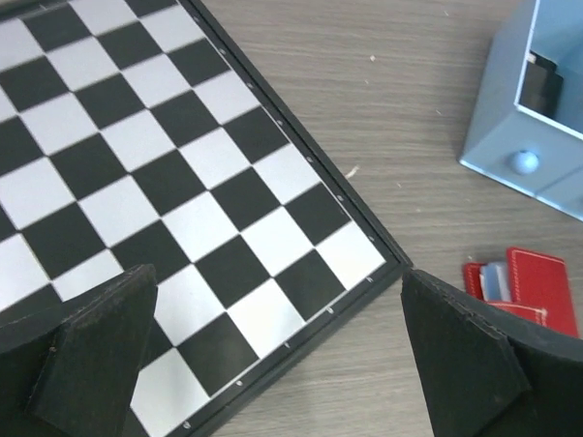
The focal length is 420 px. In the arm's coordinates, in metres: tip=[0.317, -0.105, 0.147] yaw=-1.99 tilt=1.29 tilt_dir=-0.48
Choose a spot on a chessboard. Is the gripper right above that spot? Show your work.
Chessboard: pixel (96, 149)
Where the gripper would land: (242, 331)
Offset right in the picture ≈ -0.100 m
Offset up in the picture ≈ 0.111 m
Picture right, in the arm's axes = (cos(yaw), sin(yaw)) = (cos(-1.99), sin(-1.99)) = (-0.407, -0.913)
Picture up, in the arm's axes = (-sin(yaw), cos(yaw)) = (0.913, -0.407)
Move = offset right × picture right + offset up × picture up = -0.100 × (-0.407, -0.913) + 0.111 × (0.913, -0.407) = (0.142, 0.046) m
Target = tip + move = (0.317, -0.105) + (0.142, 0.046) = (0.459, -0.059) m
Length of the move = √(0.142² + 0.046²) = 0.149 m
Lined up (within 0.02 m)? 0.149 ≥ 0.02, so no
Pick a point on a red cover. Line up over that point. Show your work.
Red cover: pixel (537, 275)
Where the gripper would land: (242, 331)
Offset right in the picture ≈ 0.207 m
Offset up in the picture ≈ 0.043 m
Picture right, in the arm's axes = (cos(yaw), sin(yaw)) = (cos(-1.99), sin(-1.99)) = (-0.407, -0.913)
Picture up, in the arm's axes = (-sin(yaw), cos(yaw)) = (0.913, -0.407)
Move = offset right × picture right + offset up × picture up = 0.207 × (-0.407, -0.913) + 0.043 × (0.913, -0.407) = (-0.045, -0.206) m
Target = tip + move = (0.317, -0.105) + (-0.045, -0.206) = (0.272, -0.311) m
Length of the move = √((-0.045)² + (-0.206)²) = 0.211 m
Lined up before the move (within 0.02 m)? 0.211 ≥ 0.02, so no
